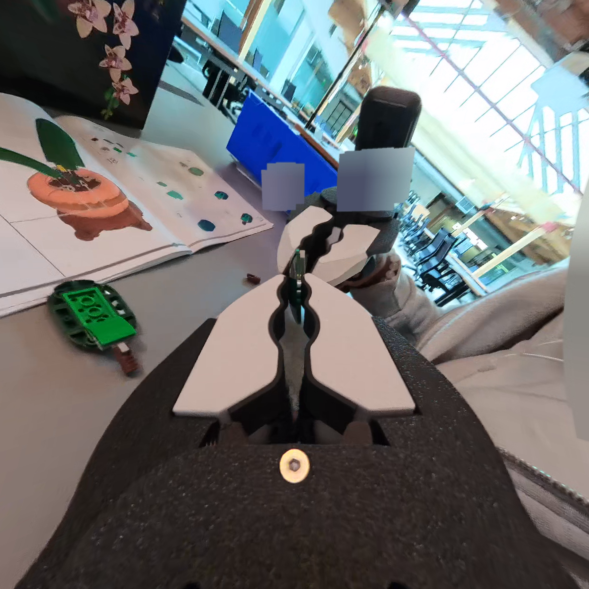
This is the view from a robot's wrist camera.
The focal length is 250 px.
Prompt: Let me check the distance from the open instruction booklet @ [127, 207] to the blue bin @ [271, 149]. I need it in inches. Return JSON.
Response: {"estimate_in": 12.4}

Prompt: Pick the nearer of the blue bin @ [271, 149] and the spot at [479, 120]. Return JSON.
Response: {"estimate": "blue bin @ [271, 149]"}

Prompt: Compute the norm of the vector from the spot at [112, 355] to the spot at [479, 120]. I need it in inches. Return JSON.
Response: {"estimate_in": 267.4}

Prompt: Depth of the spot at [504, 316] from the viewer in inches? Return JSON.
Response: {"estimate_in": 10.6}

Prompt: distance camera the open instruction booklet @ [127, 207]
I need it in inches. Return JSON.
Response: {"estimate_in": 7.9}

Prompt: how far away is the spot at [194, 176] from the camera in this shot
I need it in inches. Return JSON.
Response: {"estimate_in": 13.4}

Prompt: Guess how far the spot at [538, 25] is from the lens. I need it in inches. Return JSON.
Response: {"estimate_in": 106.1}

